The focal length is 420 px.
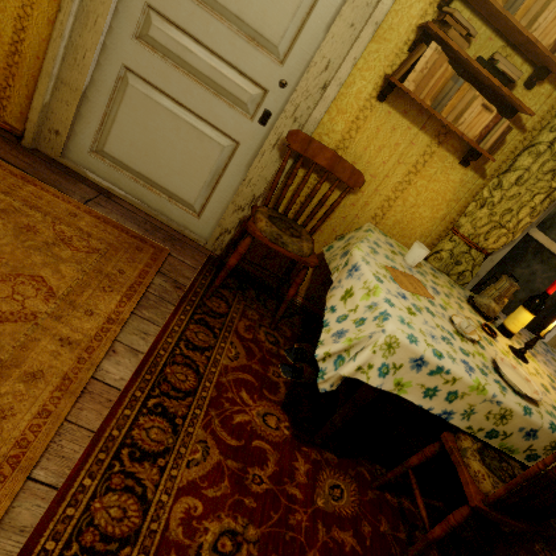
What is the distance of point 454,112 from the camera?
2.38 meters

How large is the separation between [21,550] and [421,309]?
1782mm

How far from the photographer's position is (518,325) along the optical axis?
2478 mm

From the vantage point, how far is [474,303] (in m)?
2.62

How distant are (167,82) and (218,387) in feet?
6.27

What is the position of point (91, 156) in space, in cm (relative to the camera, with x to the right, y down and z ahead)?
(-124, -81, 307)

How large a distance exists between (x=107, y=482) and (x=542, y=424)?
1865 mm

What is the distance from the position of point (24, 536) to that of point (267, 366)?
1.40 m

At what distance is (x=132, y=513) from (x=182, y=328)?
104 cm

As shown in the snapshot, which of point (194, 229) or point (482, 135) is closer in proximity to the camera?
point (482, 135)

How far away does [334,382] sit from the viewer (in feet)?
5.90

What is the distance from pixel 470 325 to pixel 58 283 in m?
2.07

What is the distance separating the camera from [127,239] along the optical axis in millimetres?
2749

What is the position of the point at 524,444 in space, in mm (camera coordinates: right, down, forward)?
(1189, 802, 1873)

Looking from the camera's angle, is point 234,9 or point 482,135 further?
point 234,9

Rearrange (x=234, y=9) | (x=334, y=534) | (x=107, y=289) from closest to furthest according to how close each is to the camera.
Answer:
1. (x=334, y=534)
2. (x=107, y=289)
3. (x=234, y=9)

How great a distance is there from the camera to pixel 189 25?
2.64 metres

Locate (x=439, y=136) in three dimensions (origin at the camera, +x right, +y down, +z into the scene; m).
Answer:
(1.04, -0.89, 2.66)

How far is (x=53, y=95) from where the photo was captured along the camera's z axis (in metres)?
2.87

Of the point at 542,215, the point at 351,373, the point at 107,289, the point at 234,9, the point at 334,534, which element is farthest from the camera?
the point at 542,215

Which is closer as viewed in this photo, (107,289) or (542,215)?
(107,289)

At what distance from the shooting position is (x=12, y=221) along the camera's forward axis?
7.68 feet

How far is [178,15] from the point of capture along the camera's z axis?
2.62m
